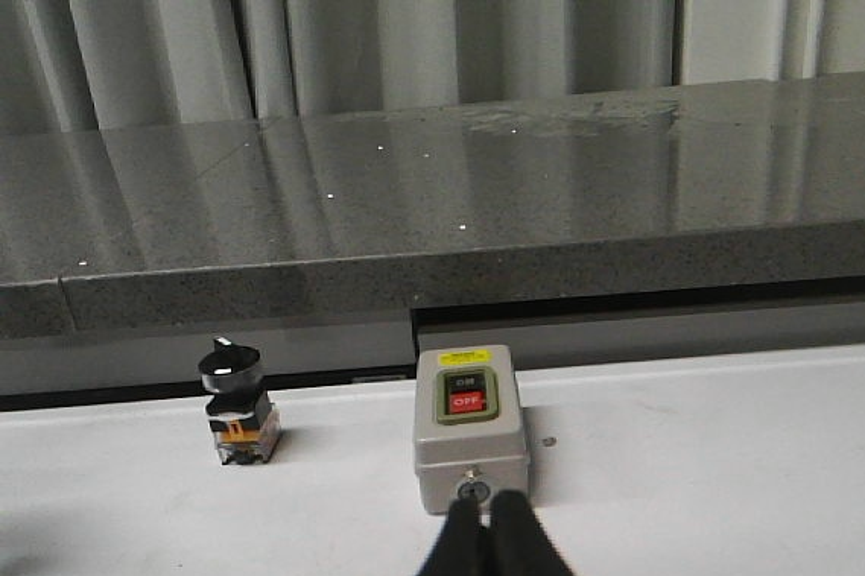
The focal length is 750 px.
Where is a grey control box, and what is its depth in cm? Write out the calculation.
Location: (467, 436)
Opposite edges: (414, 433), (523, 424)
Apparent size = sqrt((523 - 414)**2 + (433 - 424)**2) = 109 px
Physical size ~ 5.6 cm
Distance = focal length * physical size / apparent size = 750 * 5.6 / 109 = 38.5 cm
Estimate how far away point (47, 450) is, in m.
0.484
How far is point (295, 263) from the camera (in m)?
0.484
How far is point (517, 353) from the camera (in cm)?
53.6
